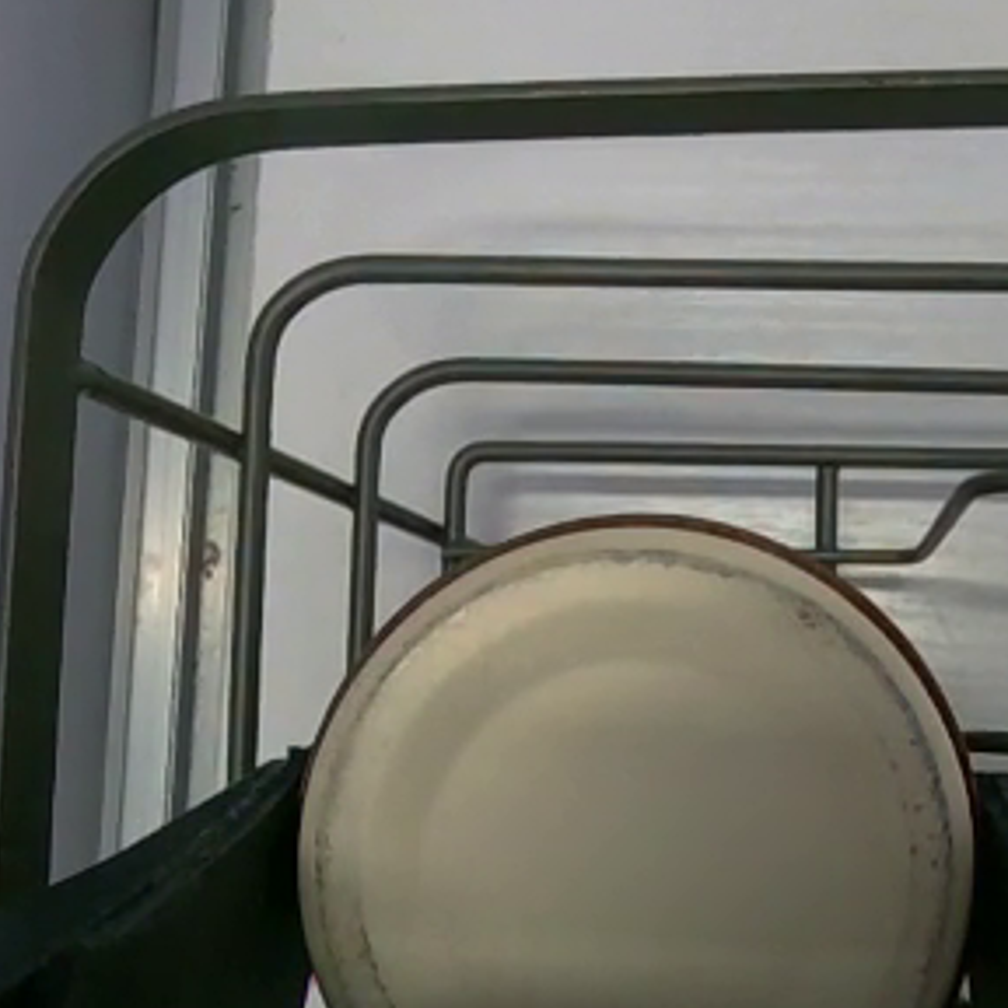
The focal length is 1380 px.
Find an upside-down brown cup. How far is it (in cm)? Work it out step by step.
Position in the image: (628, 855)
Edges: (299, 861), (971, 861)
Apparent size = 971 - 299 = 672 px
Real size ≈ 5.9 cm
Depth = focal length * real size / apparent size = 1380 * 5.9 / 672 = 12.1 cm
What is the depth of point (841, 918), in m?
0.118
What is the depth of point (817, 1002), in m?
0.118
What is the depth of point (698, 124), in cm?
13.7
